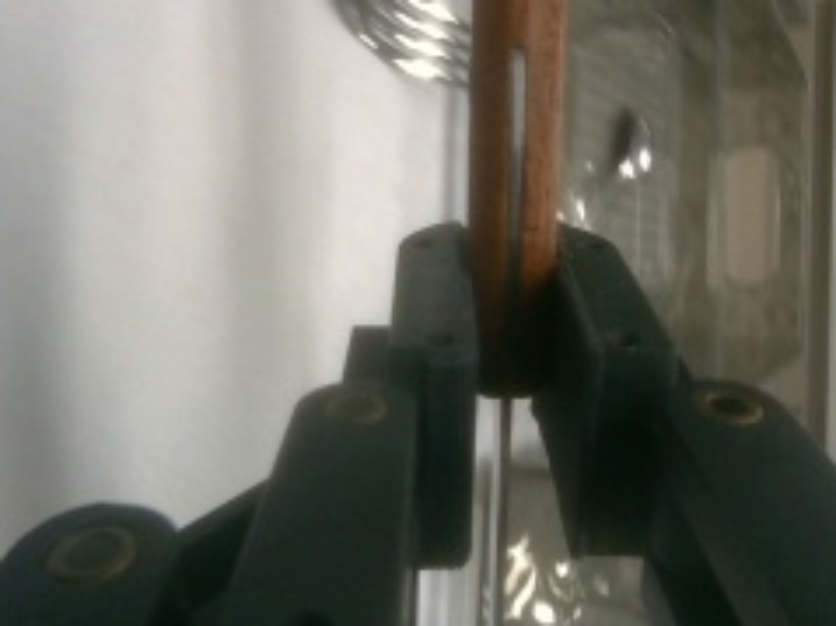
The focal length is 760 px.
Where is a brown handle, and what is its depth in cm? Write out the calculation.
Location: (519, 110)
Opposite edges: (473, 103), (560, 105)
Apparent span = sqrt((560 - 473)^2 + (105 - 103)^2) = 87 px
Physical span: about 1.0 cm
Distance = focal length * physical span / apparent span = 760 * 1.0 / 87 = 8.7 cm
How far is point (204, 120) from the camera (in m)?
0.15
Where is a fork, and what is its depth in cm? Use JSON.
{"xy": [404, 26], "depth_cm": 21.3}
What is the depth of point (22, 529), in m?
0.12
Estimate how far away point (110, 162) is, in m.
0.13
